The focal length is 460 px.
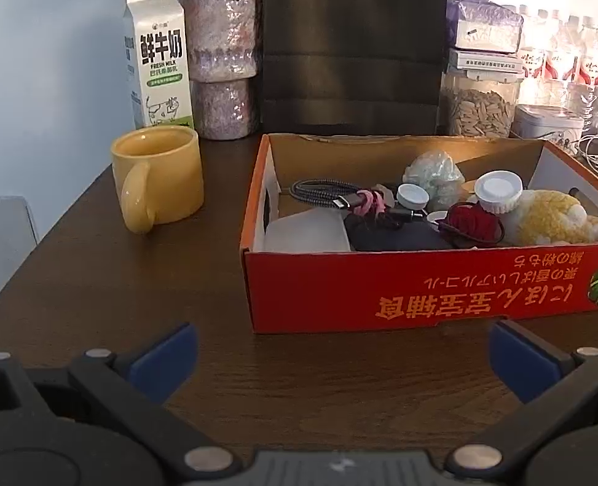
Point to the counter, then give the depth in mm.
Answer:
(59,268), 396 mm

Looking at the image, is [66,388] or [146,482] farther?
[66,388]

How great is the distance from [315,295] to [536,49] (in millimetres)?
612

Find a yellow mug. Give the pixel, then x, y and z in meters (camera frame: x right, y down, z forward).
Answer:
(160, 184), at (-0.137, -0.056, 0.435)

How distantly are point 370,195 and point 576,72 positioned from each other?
1.844 feet

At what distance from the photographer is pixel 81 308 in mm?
349

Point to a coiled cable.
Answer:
[322, 192]

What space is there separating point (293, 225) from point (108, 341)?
0.168m

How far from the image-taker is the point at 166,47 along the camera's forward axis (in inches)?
21.84

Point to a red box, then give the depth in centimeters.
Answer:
[426,293], 30.2 centimeters

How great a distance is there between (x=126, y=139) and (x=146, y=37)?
0.164 m

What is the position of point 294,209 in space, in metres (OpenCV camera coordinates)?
(-0.005, -0.035, 0.478)

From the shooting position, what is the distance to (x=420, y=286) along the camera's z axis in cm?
29.8

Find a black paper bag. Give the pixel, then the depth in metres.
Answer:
(357, 29), 0.580 metres

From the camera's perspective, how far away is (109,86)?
0.747 metres

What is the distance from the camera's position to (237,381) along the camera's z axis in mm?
288

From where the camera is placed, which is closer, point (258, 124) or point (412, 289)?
point (412, 289)

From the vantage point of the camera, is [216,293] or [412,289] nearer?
[412,289]

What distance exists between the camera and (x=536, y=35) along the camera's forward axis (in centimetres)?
61.9

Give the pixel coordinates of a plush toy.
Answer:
[557, 220]

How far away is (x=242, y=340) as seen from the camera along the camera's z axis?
1.052ft

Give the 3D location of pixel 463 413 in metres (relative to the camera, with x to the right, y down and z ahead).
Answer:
(0.099, 0.107, 0.257)

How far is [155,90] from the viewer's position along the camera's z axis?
1.882ft
